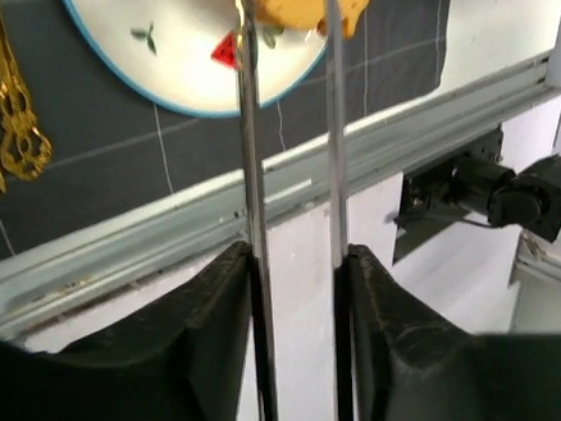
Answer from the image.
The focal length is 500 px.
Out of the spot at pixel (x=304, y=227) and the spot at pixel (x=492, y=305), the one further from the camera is the spot at pixel (x=492, y=305).
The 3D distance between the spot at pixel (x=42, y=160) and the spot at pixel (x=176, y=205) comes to 3.7 inches.
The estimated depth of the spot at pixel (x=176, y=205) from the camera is 13.9 inches.
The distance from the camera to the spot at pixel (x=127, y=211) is 12.9 inches.
